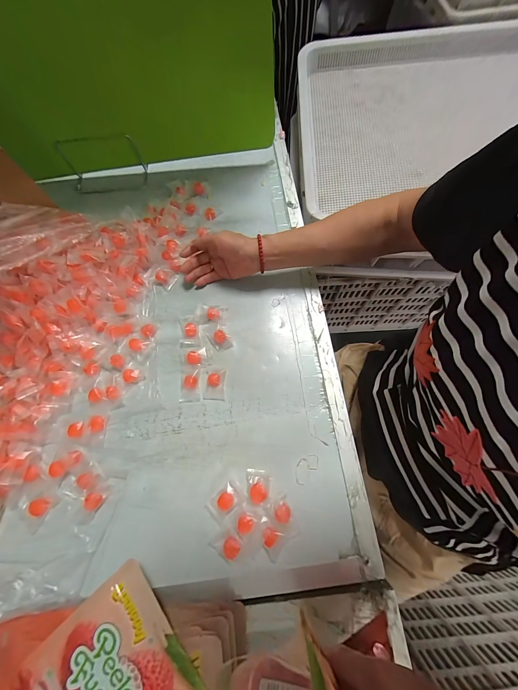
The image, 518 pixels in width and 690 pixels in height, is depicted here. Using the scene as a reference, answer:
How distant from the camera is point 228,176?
0.549 metres

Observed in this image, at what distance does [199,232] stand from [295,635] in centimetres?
61.3

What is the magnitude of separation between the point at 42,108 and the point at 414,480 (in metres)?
0.954

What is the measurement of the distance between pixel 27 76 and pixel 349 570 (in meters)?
0.978

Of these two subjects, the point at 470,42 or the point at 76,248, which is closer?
the point at 76,248

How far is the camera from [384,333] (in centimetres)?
115.5

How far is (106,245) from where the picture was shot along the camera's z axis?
1.439ft

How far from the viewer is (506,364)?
18.7cm

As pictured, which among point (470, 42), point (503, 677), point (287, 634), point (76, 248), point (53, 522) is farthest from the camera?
point (470, 42)

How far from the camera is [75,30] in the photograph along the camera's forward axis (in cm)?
39.2

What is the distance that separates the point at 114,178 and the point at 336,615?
2.807ft

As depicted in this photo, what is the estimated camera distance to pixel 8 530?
340mm

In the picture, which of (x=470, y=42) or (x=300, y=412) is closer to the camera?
(x=300, y=412)

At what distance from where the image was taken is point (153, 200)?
0.515m

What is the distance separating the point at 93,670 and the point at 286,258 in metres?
0.533

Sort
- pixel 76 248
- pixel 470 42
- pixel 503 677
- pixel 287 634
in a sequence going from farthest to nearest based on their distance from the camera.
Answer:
pixel 470 42 > pixel 503 677 > pixel 76 248 > pixel 287 634

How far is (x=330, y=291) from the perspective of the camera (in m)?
0.805

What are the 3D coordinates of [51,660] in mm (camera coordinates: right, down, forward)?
(-221, 336, 266)

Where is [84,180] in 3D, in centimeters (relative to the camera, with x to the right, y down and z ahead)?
(-39.3, -37.1, 56.3)

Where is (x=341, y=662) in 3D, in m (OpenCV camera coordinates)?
(0.067, 0.255, 0.201)

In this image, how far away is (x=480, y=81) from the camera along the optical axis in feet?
2.309

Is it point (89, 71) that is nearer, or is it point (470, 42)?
point (89, 71)

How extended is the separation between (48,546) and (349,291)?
876 millimetres
